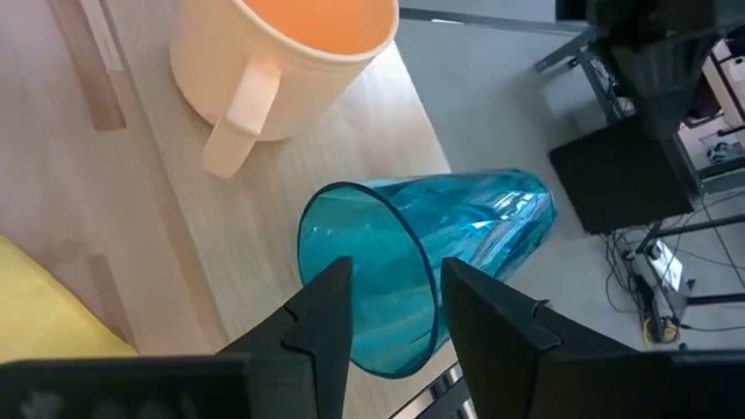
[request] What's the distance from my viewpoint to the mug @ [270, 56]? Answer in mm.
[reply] approx. 137 mm
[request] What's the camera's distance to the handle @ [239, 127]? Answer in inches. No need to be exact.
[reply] approx. 5 in
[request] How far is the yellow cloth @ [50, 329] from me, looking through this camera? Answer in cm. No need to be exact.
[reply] approx. 24 cm
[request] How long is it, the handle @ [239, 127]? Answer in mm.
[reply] approx. 50 mm
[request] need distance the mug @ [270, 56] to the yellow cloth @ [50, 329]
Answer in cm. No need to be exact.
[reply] approx. 24 cm
